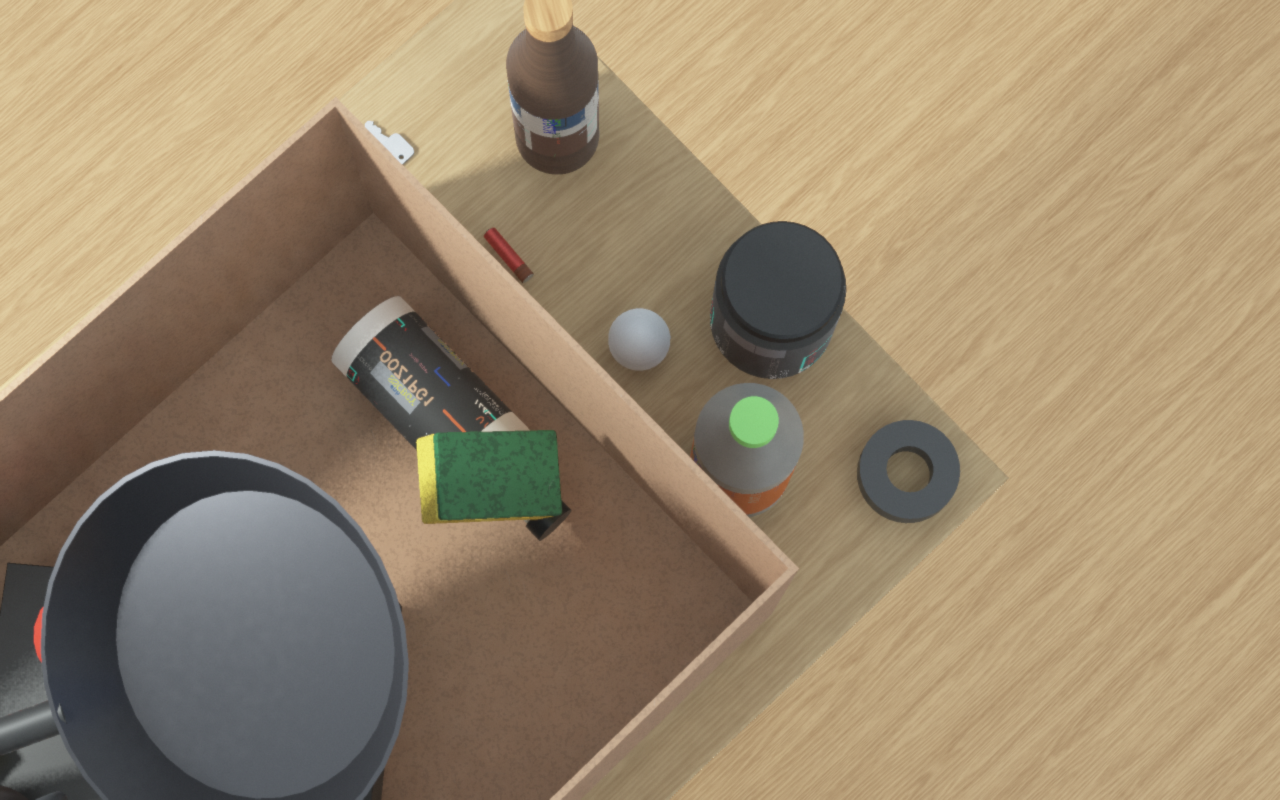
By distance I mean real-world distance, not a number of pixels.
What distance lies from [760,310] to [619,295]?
147 mm

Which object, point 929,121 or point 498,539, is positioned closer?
point 498,539

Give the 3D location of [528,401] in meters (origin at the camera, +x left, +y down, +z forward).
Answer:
(0.077, 0.001, 1.515)

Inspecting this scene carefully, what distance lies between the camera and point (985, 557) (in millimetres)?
2412

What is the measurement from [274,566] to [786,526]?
1.221 ft

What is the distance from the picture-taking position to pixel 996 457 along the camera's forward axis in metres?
2.436

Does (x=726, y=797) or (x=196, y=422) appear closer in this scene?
(x=196, y=422)

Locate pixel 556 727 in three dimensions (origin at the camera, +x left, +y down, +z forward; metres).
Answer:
(0.056, 0.219, 1.468)

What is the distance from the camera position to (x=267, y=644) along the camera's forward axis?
131.4 centimetres

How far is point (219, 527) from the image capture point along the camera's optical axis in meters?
1.320

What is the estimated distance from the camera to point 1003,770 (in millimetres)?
2363

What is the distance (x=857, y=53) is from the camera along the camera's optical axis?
2.536 meters

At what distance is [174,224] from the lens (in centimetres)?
248.2

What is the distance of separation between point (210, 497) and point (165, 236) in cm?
121.5

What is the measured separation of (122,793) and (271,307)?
1.224 ft

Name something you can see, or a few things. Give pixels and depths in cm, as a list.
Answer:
- bottle (553, 89): 140.4 cm

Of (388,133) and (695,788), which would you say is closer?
(388,133)

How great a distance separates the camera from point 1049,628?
7.861 feet
